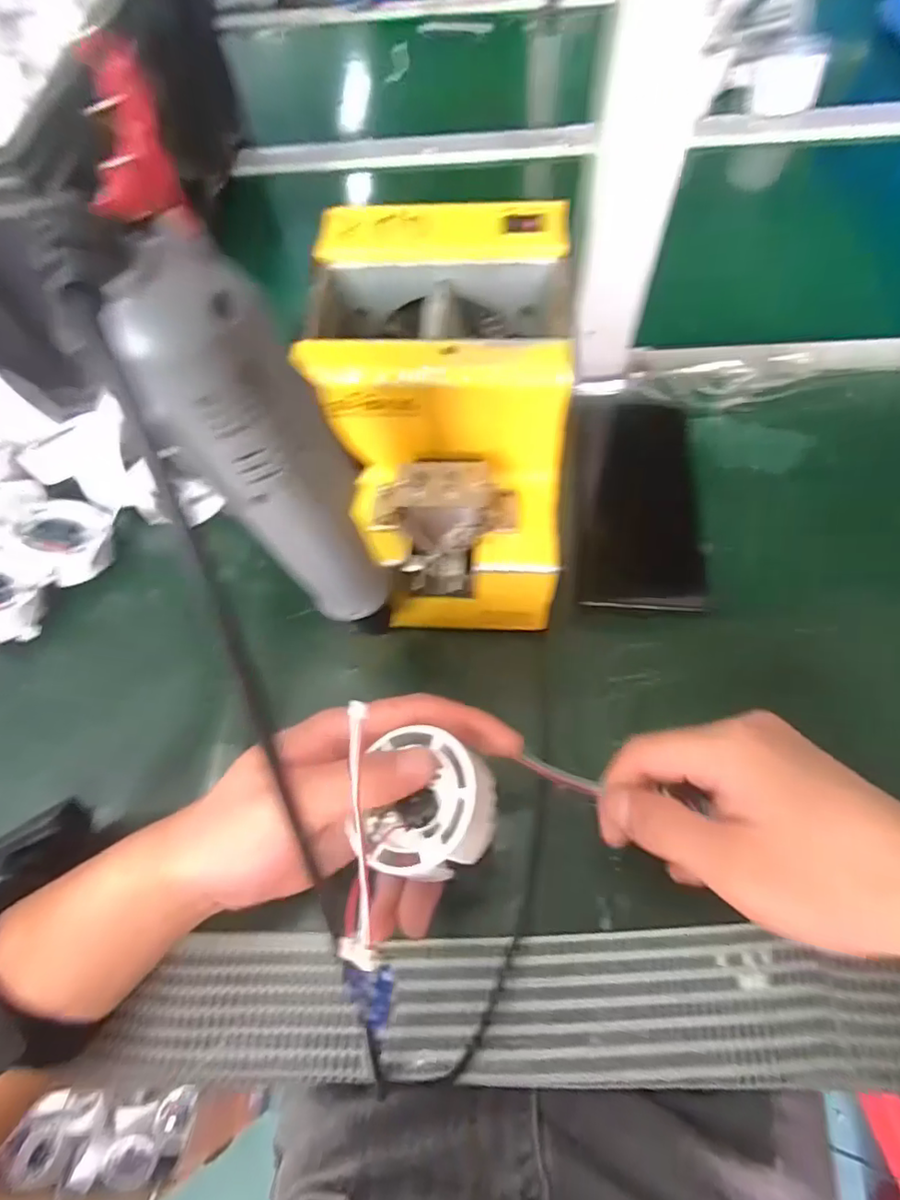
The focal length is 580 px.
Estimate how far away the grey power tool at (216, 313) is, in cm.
18.0
